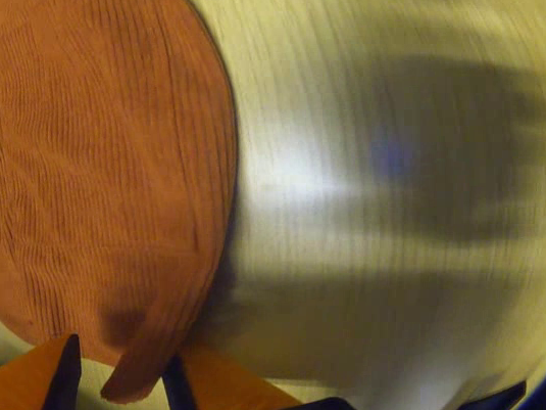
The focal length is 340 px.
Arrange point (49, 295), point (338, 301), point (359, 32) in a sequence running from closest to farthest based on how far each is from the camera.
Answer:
point (359, 32) < point (338, 301) < point (49, 295)

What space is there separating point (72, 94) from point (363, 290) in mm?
168

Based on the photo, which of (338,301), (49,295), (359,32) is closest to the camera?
(359,32)

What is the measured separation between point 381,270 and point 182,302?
0.270 ft

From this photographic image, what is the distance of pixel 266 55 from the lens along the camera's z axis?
119mm

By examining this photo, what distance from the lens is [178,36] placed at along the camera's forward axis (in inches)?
4.57

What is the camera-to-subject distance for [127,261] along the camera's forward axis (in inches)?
5.47

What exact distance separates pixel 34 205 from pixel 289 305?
151mm

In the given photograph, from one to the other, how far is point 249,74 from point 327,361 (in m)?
0.14

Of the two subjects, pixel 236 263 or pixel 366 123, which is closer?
pixel 366 123

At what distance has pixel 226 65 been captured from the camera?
0.12 m

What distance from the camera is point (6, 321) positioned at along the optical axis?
0.575ft

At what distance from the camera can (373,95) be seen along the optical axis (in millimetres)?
114

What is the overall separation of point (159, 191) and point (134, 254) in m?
0.04

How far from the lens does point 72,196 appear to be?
14.2cm

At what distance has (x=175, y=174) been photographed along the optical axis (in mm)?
127

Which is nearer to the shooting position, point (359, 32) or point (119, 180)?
point (359, 32)

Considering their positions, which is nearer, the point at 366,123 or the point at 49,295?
the point at 366,123

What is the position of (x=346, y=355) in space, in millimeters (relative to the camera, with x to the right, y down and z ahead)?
(41, 74, 134)

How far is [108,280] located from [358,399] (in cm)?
14.7

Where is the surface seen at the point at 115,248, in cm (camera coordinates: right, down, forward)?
(-7.2, 2.4, 14.0)

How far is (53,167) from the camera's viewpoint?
0.465 ft

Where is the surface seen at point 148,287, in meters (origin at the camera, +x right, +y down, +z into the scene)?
(-0.054, 0.044, 0.138)
